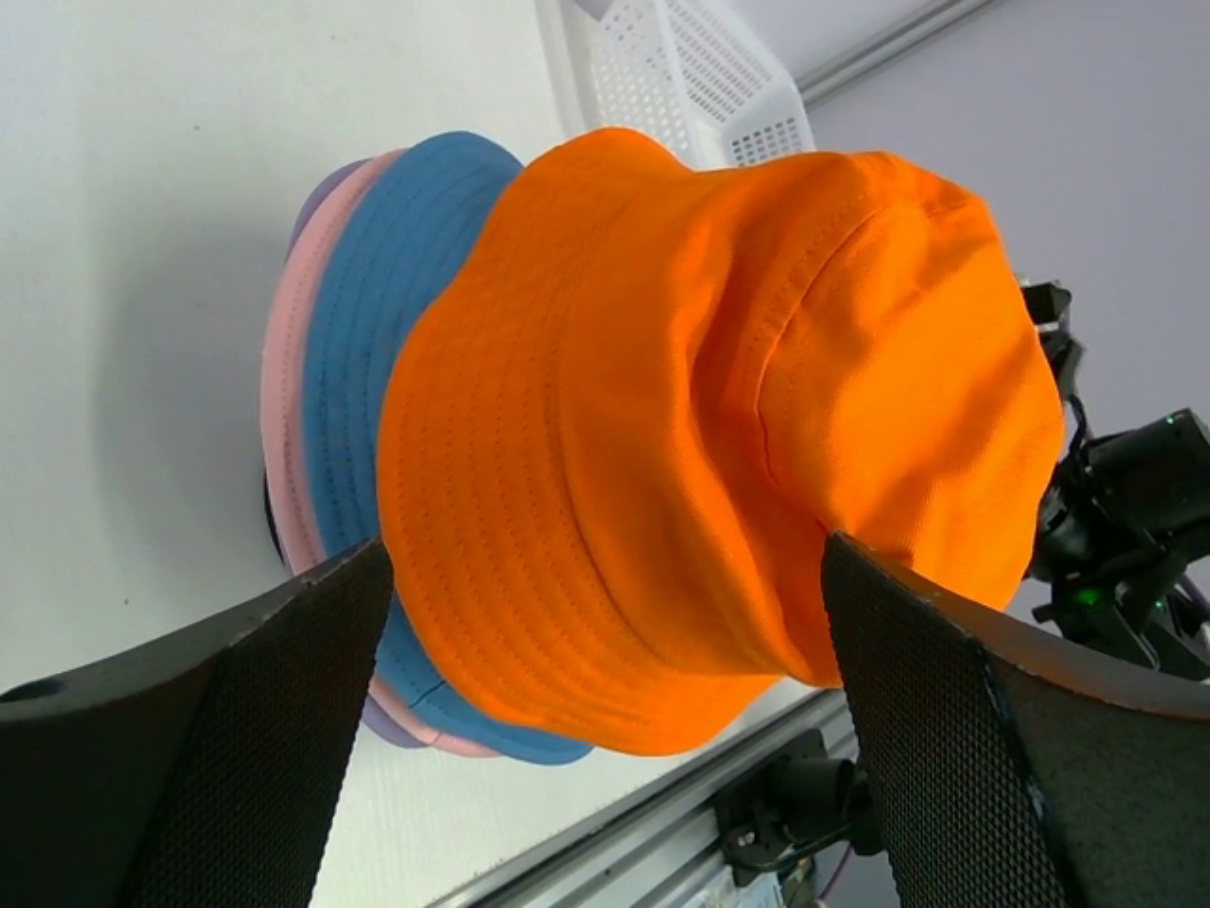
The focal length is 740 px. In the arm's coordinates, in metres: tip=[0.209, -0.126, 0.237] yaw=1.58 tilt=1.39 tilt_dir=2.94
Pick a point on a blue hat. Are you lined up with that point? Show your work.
Blue hat: at (413, 227)
Going straight down, the gripper lands at: (143, 659)
Gap right in the image ≈ -0.002 m
Gap up in the image ≈ 0.126 m
Image right, in the arm's axes = (cos(yaw), sin(yaw)) = (cos(1.58), sin(1.58)) = (-0.009, 1.000)
Image up, in the arm's axes = (-sin(yaw), cos(yaw)) = (-1.000, -0.009)
Move = gap right × image right + gap up × image up = -0.002 × (-0.009, 1.000) + 0.126 × (-1.000, -0.009) = (-0.126, -0.003) m
Target = tip + move = (0.209, -0.126) + (-0.126, -0.003) = (0.083, -0.129) m
Distance to move = √((-0.126)² + (-0.003)²) = 0.126 m
Lined up (within 0.02 m)? 0.126 ≥ 0.02, so no
